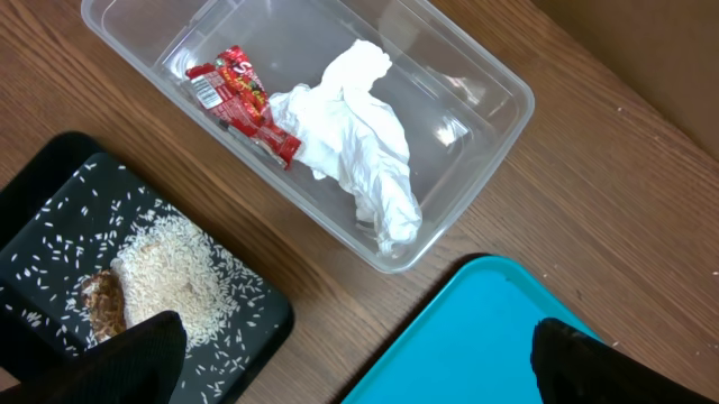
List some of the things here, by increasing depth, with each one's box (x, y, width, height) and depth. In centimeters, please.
1. brown food piece: [81, 269, 45, 73], 32.5 cm
2. white crumpled tissue: [270, 40, 152, 215], 33.0 cm
3. black tray: [0, 134, 293, 269], 34.6 cm
4. white rice pile: [111, 215, 128, 135], 34.8 cm
5. red candy wrapper: [185, 46, 116, 122], 34.9 cm
6. turquoise tray: [344, 257, 254, 147], 36.8 cm
7. clear plastic container: [82, 0, 452, 273], 38.5 cm

